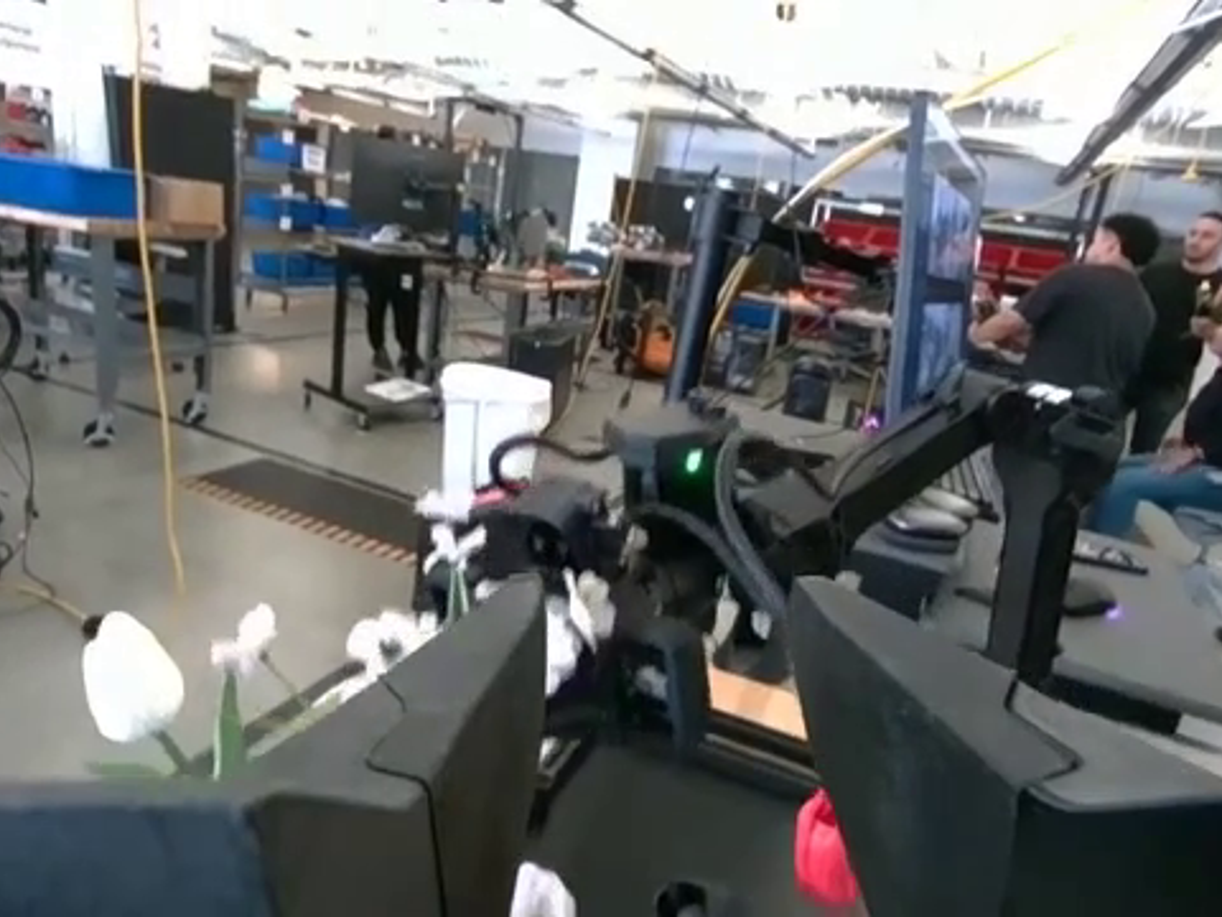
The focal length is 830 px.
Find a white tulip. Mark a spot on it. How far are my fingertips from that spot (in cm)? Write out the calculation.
Where the fingertips would meet: at (674, 610), depth ≈ 11.0 cm
White tulip: at (128, 671), depth ≈ 31.0 cm
Ahead = object depth − fingertip depth = 31.0 − 11.0 = 20.0 cm
Right of the fingertips ≈ -18.8 cm
Down from the fingertips ≈ 5.8 cm
Total distance = √(ahead² + right² + down²) = √(20.0² + (-18.8)² + 5.8²) = 28.1 cm
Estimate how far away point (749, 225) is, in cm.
111.6
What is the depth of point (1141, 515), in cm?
336.4
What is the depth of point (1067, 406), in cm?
54.8
